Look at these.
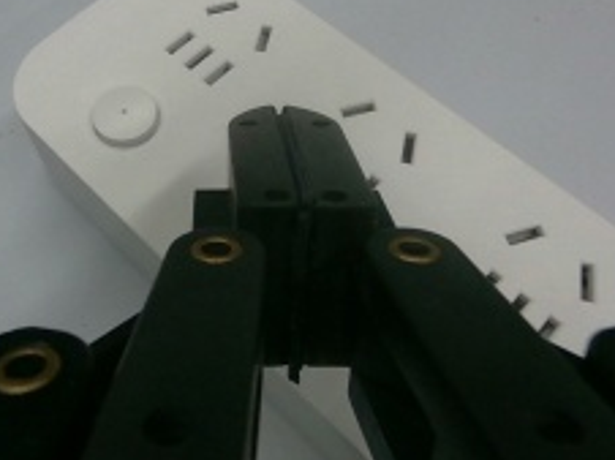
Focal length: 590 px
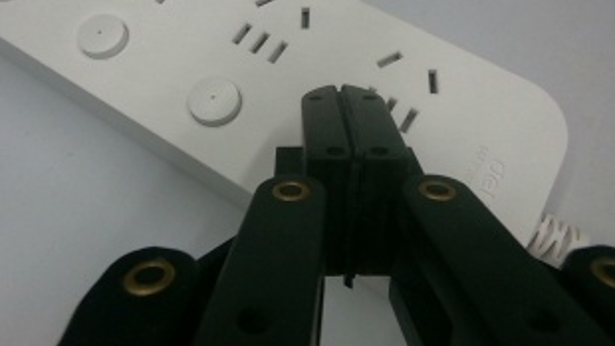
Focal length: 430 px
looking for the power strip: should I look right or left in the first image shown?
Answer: right
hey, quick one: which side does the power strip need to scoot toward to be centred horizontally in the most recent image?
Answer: right
